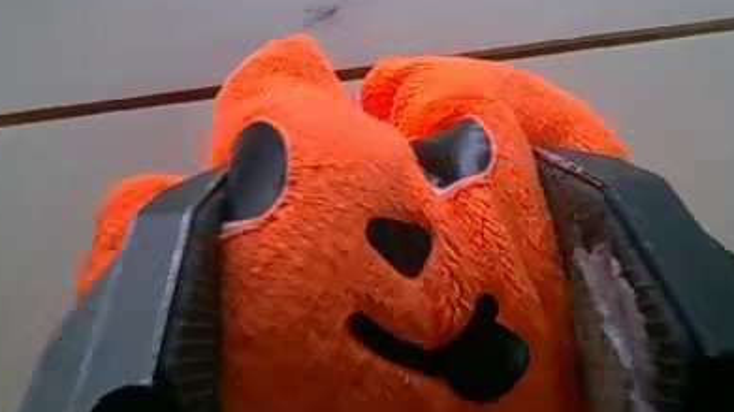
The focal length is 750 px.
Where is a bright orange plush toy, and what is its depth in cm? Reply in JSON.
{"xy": [401, 384], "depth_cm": 7.9}
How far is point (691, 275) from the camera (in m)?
0.07
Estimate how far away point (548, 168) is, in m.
0.10
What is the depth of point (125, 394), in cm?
6.4
